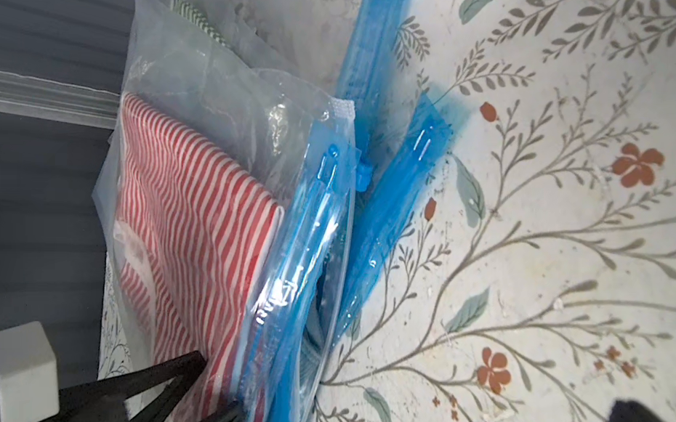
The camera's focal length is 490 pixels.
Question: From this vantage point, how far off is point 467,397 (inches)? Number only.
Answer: 8.0

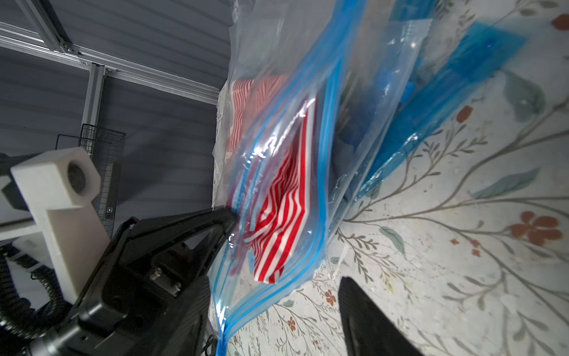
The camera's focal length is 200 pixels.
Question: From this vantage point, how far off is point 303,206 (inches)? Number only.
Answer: 5.3

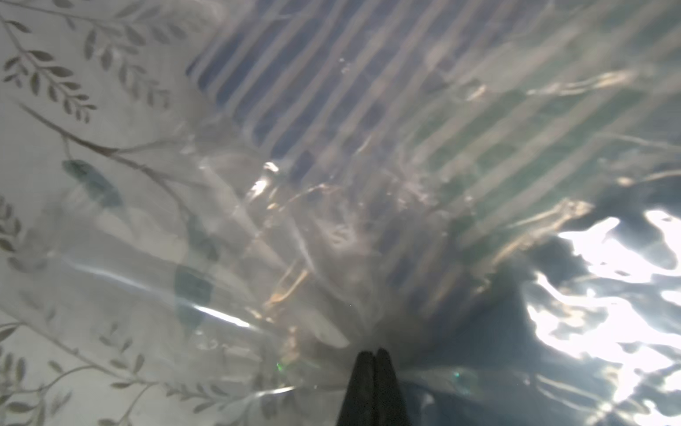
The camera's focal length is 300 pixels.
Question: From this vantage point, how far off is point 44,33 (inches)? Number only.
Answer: 5.2

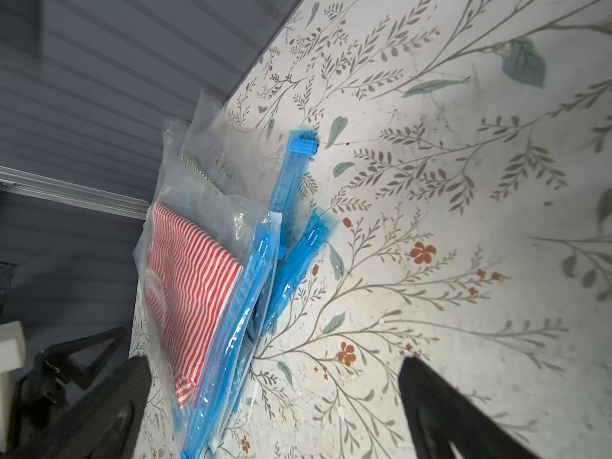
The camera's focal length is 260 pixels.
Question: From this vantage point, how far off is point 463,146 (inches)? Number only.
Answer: 6.8

